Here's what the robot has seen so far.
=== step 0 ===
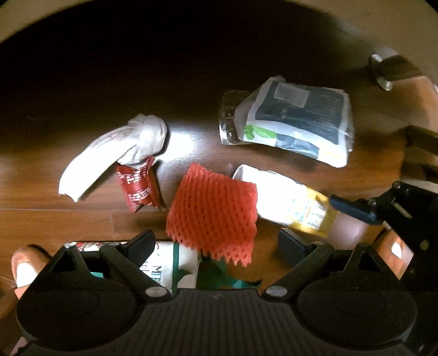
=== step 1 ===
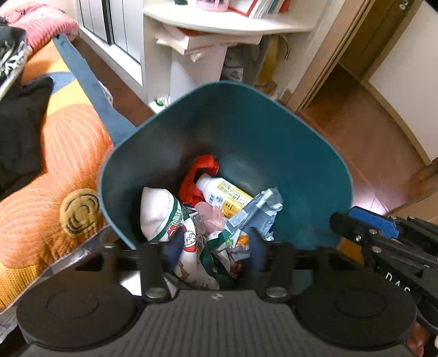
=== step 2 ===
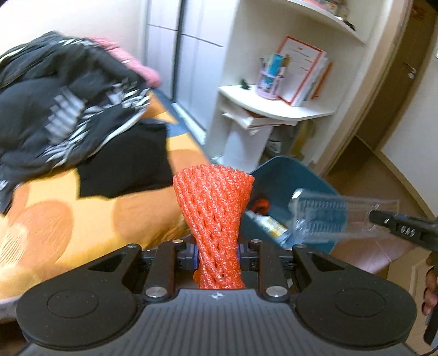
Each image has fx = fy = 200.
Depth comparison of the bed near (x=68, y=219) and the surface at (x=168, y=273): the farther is the bed near (x=68, y=219).
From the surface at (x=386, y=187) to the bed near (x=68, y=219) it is 191.3 centimeters.
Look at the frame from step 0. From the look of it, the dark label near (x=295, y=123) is 16.5 centimeters from the camera.
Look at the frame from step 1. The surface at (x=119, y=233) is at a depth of 13.5 centimeters.
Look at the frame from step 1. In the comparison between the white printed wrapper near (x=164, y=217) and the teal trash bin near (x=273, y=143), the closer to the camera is the white printed wrapper.
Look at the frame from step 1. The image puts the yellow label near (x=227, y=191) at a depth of 38.4 centimeters.
